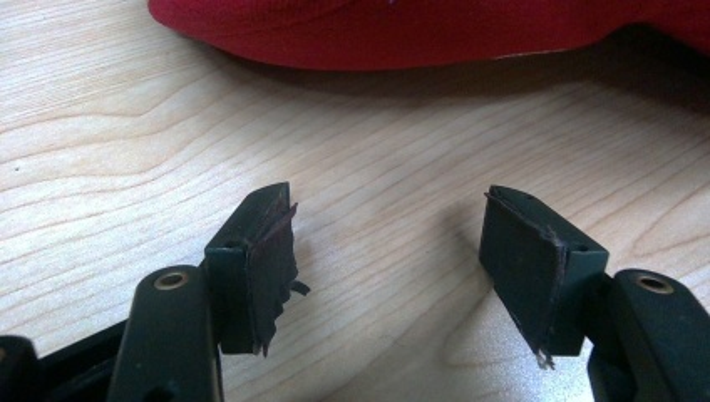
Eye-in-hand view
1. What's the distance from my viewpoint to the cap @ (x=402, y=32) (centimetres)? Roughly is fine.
The camera is 11 centimetres from the cap @ (x=402, y=32).
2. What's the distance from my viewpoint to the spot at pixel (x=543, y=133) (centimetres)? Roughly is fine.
The camera is 13 centimetres from the spot at pixel (x=543, y=133).
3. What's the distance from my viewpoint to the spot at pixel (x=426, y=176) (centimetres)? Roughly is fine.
The camera is 12 centimetres from the spot at pixel (x=426, y=176).
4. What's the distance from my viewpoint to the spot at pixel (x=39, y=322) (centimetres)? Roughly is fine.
The camera is 10 centimetres from the spot at pixel (x=39, y=322).
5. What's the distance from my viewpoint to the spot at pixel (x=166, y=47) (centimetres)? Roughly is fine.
The camera is 15 centimetres from the spot at pixel (x=166, y=47).
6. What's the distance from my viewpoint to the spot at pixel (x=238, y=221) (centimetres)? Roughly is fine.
The camera is 8 centimetres from the spot at pixel (x=238, y=221).
